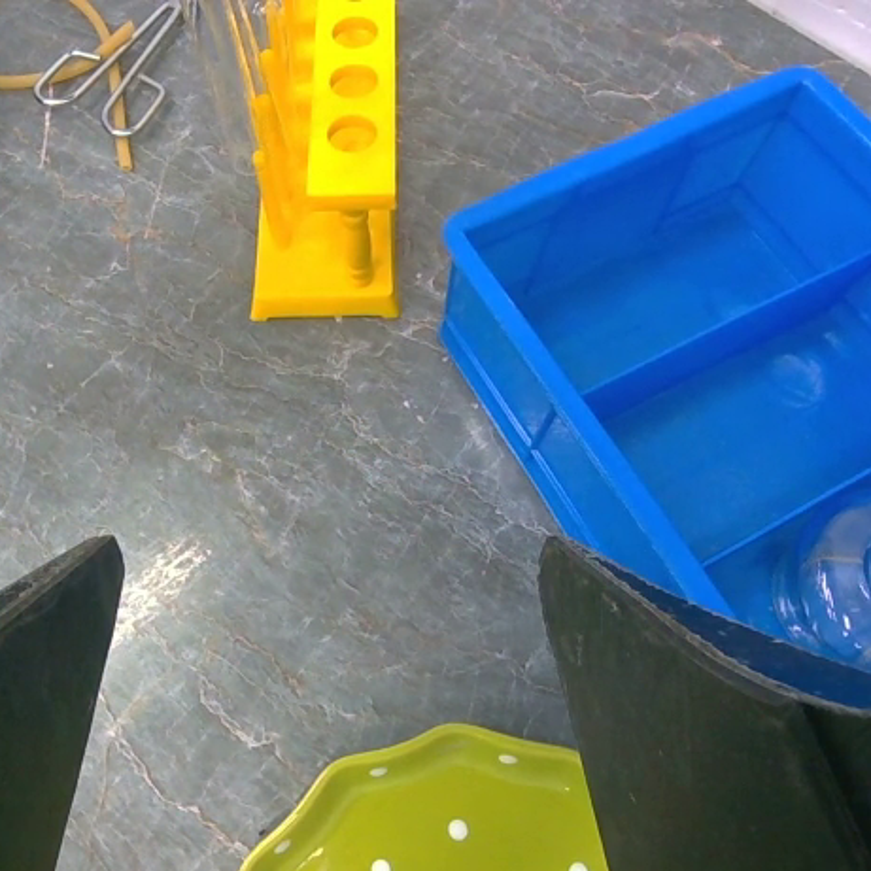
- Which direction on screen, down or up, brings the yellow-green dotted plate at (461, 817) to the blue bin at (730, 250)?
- up
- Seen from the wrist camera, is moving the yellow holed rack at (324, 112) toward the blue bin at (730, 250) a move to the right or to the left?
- right
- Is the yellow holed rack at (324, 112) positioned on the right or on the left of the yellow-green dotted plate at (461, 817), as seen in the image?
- left
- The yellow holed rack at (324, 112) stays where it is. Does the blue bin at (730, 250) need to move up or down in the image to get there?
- up
